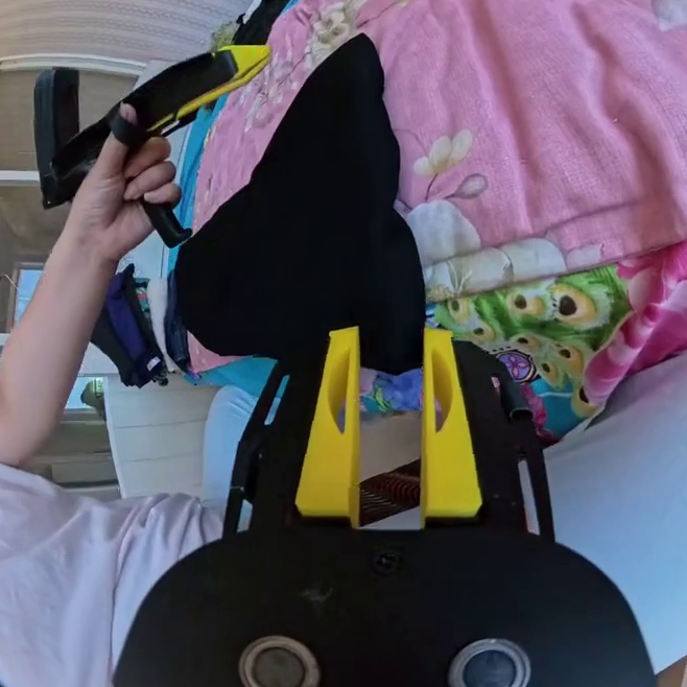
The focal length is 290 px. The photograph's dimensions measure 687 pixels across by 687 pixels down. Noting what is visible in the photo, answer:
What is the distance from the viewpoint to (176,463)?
4.342 feet

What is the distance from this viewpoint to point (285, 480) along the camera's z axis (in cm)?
6.8

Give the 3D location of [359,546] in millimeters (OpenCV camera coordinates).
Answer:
(2, 39, 48)

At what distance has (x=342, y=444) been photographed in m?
0.075

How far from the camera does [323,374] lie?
0.316ft

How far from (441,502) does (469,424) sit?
24mm

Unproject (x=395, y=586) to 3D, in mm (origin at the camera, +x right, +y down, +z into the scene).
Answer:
(7, 43, 41)

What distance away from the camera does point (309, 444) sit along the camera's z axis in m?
0.076

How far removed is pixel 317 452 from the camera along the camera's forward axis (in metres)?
0.074

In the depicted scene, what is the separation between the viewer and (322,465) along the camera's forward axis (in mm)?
70

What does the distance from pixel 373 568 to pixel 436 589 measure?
0.012 metres

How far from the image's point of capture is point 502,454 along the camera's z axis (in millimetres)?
65

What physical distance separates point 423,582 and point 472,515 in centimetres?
2.1

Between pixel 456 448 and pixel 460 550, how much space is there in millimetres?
28

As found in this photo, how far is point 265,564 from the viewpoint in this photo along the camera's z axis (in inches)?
1.84

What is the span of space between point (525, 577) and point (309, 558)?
41mm

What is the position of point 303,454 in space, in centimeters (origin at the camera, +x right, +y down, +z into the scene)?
(-1.1, 2.9, 7.4)
